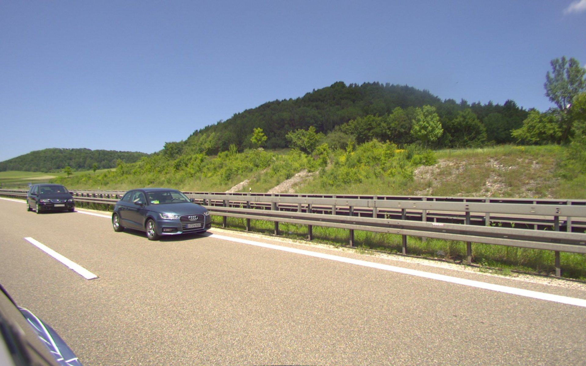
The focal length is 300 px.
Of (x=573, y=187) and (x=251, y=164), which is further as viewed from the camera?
(x=251, y=164)

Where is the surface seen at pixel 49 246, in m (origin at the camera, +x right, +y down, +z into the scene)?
(-6.06, 1.59, 7.73)

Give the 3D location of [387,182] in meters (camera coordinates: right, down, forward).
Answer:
(10.44, 0.09, 32.21)

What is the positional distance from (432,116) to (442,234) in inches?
1406

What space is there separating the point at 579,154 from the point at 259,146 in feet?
150

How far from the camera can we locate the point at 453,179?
95.0 ft

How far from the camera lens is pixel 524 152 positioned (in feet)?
97.4

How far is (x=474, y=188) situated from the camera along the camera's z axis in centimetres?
2605

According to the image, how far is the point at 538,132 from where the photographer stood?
1680 inches

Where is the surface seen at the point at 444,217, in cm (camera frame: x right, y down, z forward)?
(375, 84, 732)

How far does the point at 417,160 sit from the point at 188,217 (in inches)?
1218

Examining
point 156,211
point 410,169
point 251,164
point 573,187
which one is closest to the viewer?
point 156,211

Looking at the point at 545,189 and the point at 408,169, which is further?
the point at 408,169

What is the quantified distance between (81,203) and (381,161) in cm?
2980

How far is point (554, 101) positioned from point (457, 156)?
2201 centimetres

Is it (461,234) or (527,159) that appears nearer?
(461,234)

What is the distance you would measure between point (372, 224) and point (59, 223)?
1280 cm

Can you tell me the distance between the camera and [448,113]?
77.4m

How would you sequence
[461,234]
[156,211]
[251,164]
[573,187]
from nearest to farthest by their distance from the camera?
[461,234]
[156,211]
[573,187]
[251,164]

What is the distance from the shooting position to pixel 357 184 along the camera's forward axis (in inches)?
1351

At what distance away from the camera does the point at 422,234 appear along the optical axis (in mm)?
6178

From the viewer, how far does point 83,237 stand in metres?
9.16

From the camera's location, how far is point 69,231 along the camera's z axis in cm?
1018
